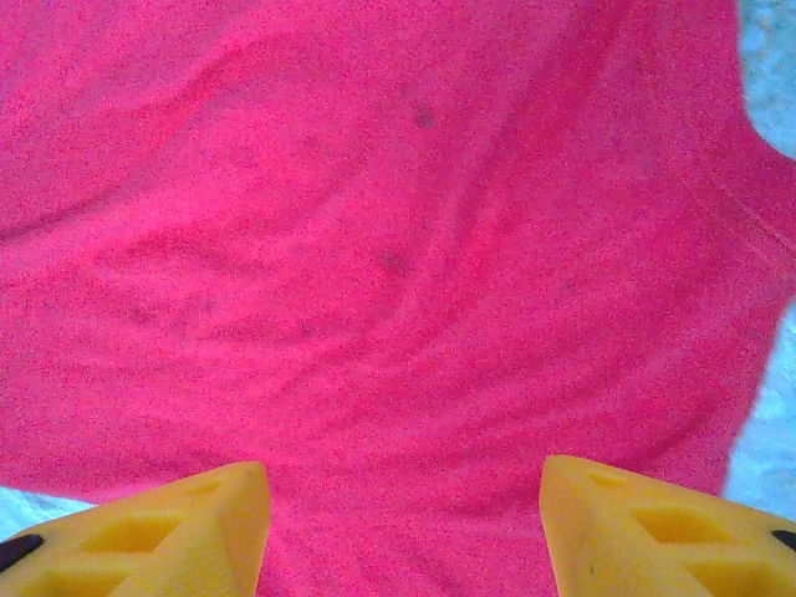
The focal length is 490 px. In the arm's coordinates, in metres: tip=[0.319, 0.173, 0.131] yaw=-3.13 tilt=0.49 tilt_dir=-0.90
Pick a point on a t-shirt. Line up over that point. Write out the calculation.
T-shirt: pixel (396, 251)
Spot straight below the gripper: (487, 368)
Offset right in the image ≈ -0.038 m
Offset up in the image ≈ 0.048 m
Image right, in the arm's axes = (cos(yaw), sin(yaw)) = (cos(-3.13), sin(-3.13)) = (-1.000, -0.012)
Image up, in the arm's axes = (-sin(yaw), cos(yaw)) = (0.012, -1.000)
Move = offset right × image right + offset up × image up = -0.038 × (-1.000, -0.012) + 0.048 × (0.012, -1.000) = (0.039, -0.048) m
Goal = tip + move = (0.319, 0.173) + (0.039, -0.048) = (0.358, 0.125) m
Length of the move = √(0.039² + (-0.048)²) = 0.062 m
Lined up already (within 0.02 m)? 0.062 ≥ 0.02, so no
